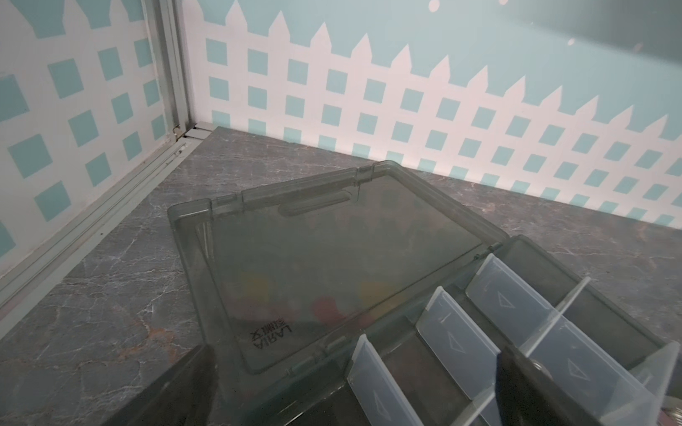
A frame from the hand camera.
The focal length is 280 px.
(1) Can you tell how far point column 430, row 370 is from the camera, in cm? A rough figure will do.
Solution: 22cm
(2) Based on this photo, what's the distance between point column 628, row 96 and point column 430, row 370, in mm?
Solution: 496mm
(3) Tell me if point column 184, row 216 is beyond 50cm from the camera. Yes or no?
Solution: no
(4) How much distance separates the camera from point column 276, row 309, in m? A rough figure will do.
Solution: 0.22m
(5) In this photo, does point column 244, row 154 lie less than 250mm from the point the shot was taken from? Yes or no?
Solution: no
